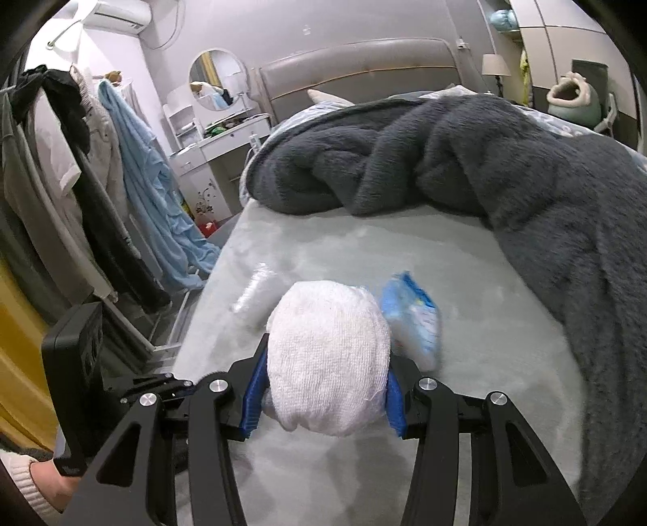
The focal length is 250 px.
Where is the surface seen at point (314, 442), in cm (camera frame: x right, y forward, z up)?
(-0.6, 14.6, -11.9)

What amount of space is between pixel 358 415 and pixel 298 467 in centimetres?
9.7

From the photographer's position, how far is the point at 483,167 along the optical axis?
0.664 ft

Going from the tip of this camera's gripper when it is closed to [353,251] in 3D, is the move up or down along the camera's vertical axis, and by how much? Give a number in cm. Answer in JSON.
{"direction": "up", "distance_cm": 6.4}

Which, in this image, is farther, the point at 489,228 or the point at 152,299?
the point at 152,299

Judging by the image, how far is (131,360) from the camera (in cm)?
78.1

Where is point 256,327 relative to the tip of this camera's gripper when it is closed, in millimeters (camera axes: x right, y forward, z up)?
(-72, 123, -21)

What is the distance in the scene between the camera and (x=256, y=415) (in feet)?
0.249

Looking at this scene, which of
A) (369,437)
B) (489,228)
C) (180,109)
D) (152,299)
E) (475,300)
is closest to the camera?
(369,437)

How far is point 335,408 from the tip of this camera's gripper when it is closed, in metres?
0.047

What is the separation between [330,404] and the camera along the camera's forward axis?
85 millimetres

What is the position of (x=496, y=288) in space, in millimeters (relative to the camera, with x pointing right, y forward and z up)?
(169, 200, -15)

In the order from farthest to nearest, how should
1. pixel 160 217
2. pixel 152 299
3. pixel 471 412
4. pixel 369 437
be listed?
pixel 160 217 → pixel 152 299 → pixel 369 437 → pixel 471 412

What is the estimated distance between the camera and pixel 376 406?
0.286 feet

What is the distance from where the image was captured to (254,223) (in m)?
0.497

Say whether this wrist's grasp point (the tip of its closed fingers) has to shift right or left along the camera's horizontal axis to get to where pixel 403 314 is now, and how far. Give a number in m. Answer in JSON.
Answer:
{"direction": "right", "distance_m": 0.050}

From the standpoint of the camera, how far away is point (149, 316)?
1.011 meters

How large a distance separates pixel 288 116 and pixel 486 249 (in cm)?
157.6

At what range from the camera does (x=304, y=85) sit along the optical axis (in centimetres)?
129.7

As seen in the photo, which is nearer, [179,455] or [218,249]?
[179,455]

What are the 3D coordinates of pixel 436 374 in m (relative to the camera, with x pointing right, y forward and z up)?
(0.085, 0.161, -0.076)

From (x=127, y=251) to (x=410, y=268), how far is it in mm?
723

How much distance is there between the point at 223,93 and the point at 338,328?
2.029m

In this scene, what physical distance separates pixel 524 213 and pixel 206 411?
11.29 inches

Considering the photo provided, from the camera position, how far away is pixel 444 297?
21.5 centimetres
